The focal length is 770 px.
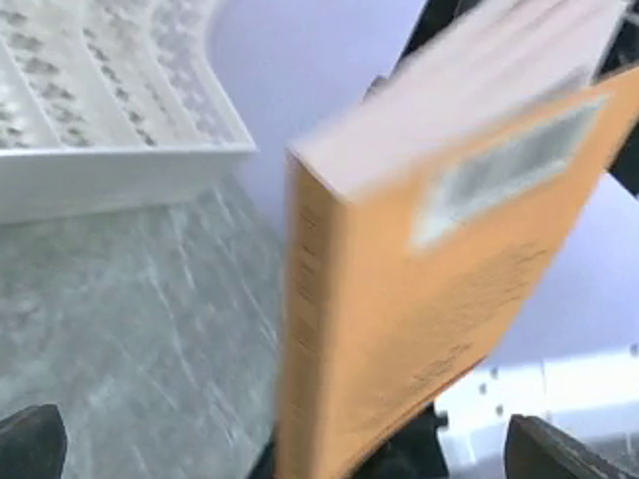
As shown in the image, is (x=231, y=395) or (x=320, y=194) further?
(x=231, y=395)

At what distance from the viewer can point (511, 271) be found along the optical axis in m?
0.250

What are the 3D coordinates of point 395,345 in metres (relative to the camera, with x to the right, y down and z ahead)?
(0.023, 0.033, 0.234)

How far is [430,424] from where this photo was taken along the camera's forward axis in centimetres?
54.4

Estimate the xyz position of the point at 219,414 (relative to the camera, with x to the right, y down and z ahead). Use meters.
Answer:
(-0.081, 0.142, 0.614)

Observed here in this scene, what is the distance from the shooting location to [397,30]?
0.784 meters

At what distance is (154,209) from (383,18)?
29.4cm

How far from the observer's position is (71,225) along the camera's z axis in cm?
59.9

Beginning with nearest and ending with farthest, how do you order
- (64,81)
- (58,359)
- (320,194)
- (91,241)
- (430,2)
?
1. (320,194)
2. (430,2)
3. (58,359)
4. (91,241)
5. (64,81)

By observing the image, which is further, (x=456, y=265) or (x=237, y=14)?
(x=237, y=14)

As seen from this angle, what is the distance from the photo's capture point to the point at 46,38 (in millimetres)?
647

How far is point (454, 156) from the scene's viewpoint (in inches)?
7.00

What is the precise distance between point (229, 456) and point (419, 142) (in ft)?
1.546

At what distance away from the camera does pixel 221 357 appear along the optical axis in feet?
2.157

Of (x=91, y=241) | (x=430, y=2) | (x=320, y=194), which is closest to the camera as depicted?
(x=320, y=194)

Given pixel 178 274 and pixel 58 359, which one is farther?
pixel 178 274

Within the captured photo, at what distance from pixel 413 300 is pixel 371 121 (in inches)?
2.38

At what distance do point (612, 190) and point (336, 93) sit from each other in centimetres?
29.4

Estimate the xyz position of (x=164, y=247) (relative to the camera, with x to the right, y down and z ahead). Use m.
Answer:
(-0.135, 0.008, 0.678)

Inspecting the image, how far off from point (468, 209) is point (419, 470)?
403mm

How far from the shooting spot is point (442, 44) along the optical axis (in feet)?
0.651

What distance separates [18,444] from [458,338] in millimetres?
170

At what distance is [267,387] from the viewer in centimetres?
68.6
